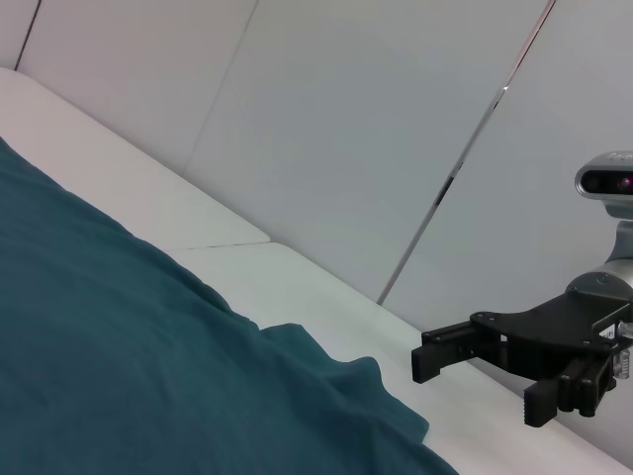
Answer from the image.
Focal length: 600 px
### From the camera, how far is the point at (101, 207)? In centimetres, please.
Depth: 68.1cm.

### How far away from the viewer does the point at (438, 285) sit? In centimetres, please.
82.4cm.

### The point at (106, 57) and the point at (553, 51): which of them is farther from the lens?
The point at (106, 57) is the more distant one.

